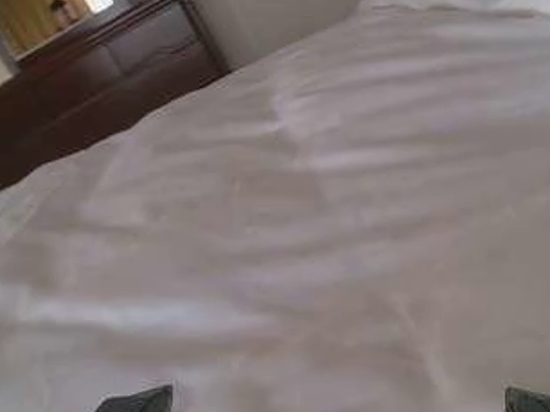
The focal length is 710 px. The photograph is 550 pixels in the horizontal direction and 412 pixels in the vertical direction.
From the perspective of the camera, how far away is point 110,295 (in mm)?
545

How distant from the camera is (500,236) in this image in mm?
331

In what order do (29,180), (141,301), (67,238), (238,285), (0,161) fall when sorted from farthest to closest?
1. (0,161)
2. (29,180)
3. (67,238)
4. (141,301)
5. (238,285)

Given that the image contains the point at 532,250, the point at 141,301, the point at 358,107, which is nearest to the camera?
the point at 532,250

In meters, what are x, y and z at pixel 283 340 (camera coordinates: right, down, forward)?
(0.004, 0.069, 0.358)

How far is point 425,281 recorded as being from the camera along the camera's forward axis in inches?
13.12

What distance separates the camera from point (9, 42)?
3.337 metres

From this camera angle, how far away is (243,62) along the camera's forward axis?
3443mm

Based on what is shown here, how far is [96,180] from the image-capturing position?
1040mm

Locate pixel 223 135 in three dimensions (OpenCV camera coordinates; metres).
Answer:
(-0.062, -0.086, 0.877)

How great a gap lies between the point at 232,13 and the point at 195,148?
263.6 centimetres

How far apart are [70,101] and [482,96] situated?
2.708 meters

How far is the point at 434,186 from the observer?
42.8cm

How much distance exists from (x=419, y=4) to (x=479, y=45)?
0.483 m

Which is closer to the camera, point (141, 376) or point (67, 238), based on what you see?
point (141, 376)

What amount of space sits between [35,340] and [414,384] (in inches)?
14.24

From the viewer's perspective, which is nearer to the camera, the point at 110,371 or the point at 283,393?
the point at 283,393

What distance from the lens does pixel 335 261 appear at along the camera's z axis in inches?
16.14

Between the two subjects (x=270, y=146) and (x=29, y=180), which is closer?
(x=270, y=146)

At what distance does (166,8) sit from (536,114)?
2659mm

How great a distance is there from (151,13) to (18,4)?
773mm

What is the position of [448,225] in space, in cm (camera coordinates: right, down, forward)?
(9.3, 1.1, 37.2)

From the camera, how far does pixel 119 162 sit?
1.083 meters
